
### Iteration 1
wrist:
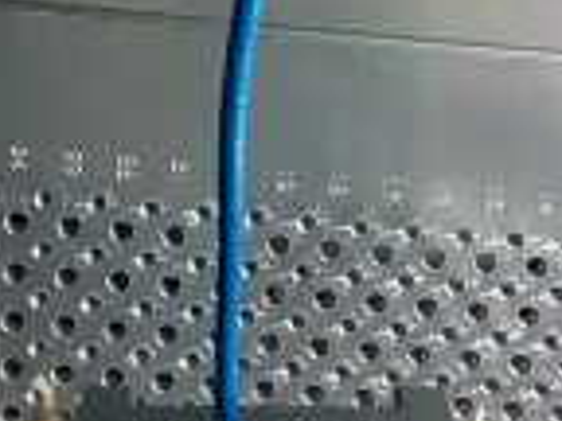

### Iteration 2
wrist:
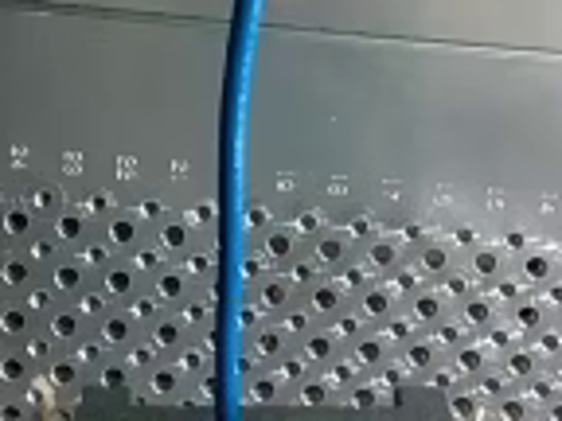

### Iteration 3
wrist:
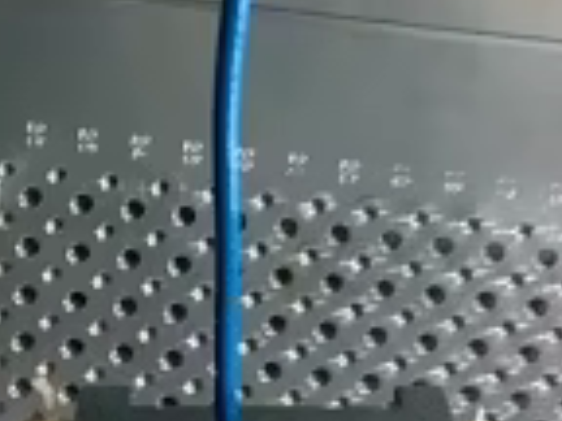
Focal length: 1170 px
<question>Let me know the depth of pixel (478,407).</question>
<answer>Approx. 47.0cm.</answer>
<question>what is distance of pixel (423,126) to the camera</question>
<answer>Approx. 44.4cm.</answer>
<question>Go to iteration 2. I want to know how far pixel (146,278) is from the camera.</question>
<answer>Approx. 44.9cm.</answer>
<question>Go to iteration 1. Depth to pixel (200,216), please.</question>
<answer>Approx. 44.7cm.</answer>
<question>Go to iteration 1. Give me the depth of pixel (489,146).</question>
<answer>Approx. 44.3cm.</answer>
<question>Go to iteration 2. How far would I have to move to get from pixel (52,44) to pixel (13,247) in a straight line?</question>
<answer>Approx. 7.8cm.</answer>
